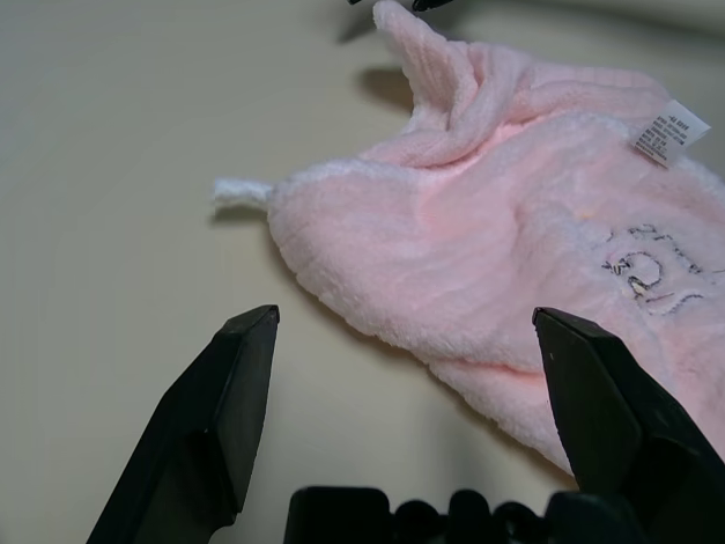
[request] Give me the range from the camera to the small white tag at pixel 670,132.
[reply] 23.6 centimetres
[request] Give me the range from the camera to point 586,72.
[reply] 32.3 centimetres
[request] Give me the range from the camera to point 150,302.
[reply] 20.8 centimetres
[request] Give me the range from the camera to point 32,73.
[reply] 34.7 centimetres
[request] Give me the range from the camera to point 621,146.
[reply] 26.8 centimetres
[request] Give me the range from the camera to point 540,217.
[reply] 24.0 centimetres
